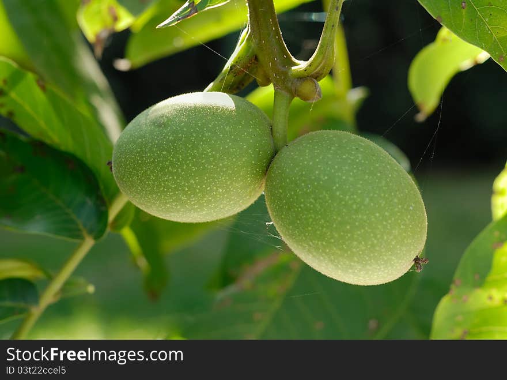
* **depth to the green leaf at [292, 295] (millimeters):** 330
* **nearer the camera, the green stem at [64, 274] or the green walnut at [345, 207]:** green walnut
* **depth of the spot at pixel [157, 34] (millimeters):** 353
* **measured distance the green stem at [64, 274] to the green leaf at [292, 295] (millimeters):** 90
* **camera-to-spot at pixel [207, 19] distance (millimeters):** 345
